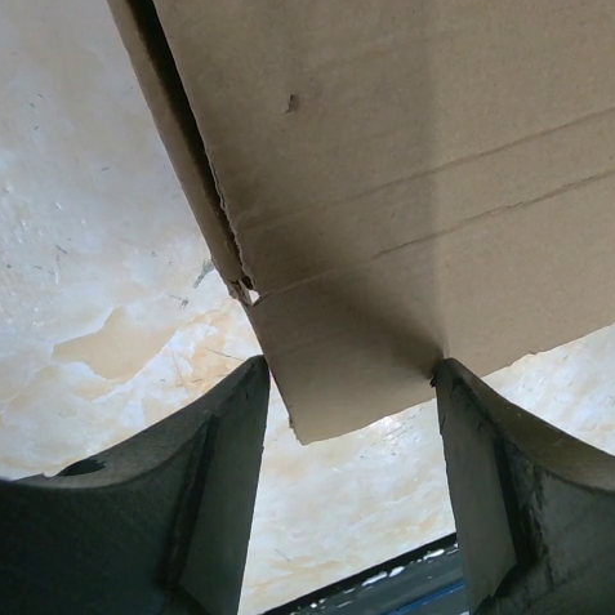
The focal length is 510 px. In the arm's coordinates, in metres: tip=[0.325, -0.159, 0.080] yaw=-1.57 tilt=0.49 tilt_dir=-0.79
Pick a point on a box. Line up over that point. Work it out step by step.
Box: at (473, 179)
Going straight down, the gripper lands at: (359, 371)
Gap right in the image: about 0.027 m
Gap up in the image: about 0.057 m
Image right, in the arm's axes = (cos(yaw), sin(yaw)) = (cos(-1.57), sin(-1.57)) = (0.001, -1.000)
Image up, in the arm's axes = (-sin(yaw), cos(yaw)) = (1.000, 0.001)
Move = gap right * image right + gap up * image up = 0.027 * (0.001, -1.000) + 0.057 * (1.000, 0.001) = (0.057, -0.027) m
Goal = tip + move = (0.325, -0.159) + (0.057, -0.027) = (0.382, -0.186) m
Length of the move = sqrt(0.057^2 + (-0.027)^2) = 0.063 m
Lined up before the move (within 0.02 m)? 0.063 >= 0.02, so no
